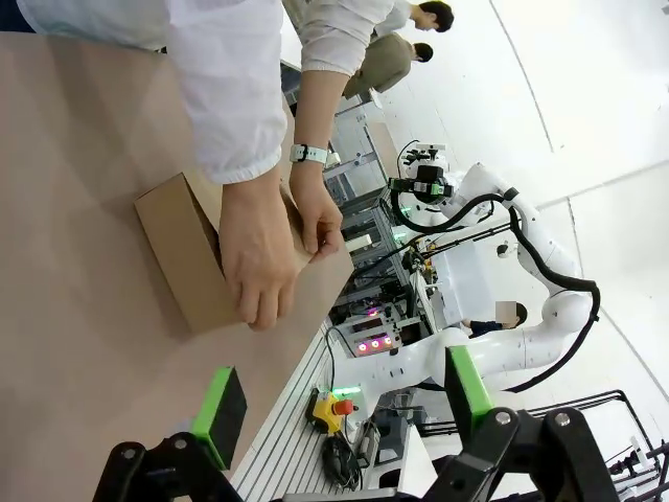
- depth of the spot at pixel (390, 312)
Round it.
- About 2.91 meters.
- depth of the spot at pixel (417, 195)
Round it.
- About 0.88 meters.
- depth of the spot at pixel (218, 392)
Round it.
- About 0.12 meters.
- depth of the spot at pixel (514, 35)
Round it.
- About 3.28 meters.
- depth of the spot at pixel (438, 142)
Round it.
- About 3.95 meters.
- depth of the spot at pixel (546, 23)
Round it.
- About 3.12 meters.
